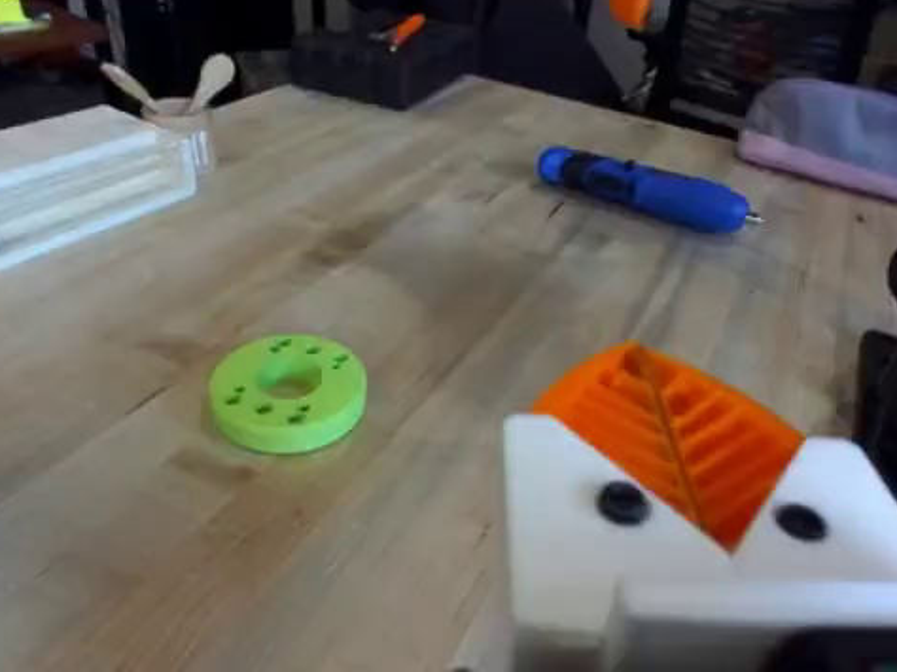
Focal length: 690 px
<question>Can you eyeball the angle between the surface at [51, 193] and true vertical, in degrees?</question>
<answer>18 degrees</answer>
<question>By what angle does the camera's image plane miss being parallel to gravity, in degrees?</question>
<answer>36 degrees</answer>
